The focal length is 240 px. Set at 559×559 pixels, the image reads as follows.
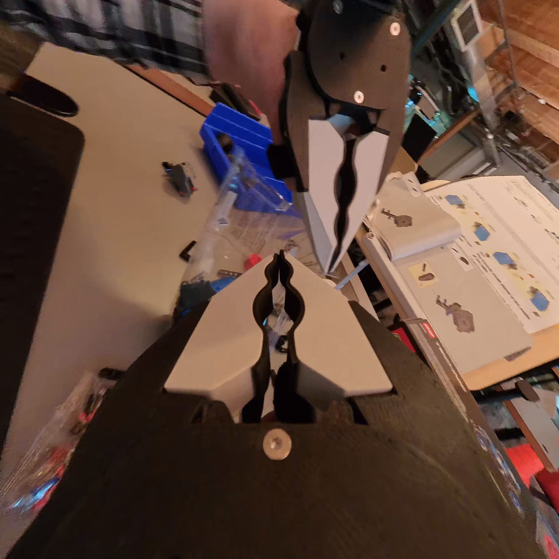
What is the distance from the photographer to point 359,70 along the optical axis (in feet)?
0.464

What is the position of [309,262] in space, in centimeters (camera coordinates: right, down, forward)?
(2.9, -1.6, 22.9)

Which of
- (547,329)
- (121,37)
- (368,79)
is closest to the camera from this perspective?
(368,79)

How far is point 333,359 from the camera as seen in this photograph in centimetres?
7.2

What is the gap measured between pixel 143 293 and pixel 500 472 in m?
0.413

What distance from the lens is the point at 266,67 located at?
0.557 feet

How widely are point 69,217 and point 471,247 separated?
1.952 ft

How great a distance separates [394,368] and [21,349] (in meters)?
0.281

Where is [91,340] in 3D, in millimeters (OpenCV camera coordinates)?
(-188, 62, 241)

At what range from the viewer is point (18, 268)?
0.721ft

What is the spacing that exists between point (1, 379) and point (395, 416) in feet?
0.889

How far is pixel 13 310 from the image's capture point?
0.668ft

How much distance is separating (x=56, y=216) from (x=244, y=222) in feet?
0.772

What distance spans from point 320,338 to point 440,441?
38mm

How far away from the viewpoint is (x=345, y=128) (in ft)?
0.563

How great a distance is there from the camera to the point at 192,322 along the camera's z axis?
84mm

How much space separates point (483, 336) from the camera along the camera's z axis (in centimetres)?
35.1

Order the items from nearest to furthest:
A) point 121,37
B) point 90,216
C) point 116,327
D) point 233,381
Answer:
point 233,381 < point 121,37 < point 116,327 < point 90,216

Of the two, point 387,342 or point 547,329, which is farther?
point 547,329

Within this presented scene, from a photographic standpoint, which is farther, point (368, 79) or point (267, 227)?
point (267, 227)

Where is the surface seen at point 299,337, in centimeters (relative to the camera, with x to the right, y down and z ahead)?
(0.6, 1.9, 7.9)

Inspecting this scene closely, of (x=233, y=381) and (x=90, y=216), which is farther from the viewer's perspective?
(x=90, y=216)

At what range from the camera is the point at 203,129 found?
0.519m
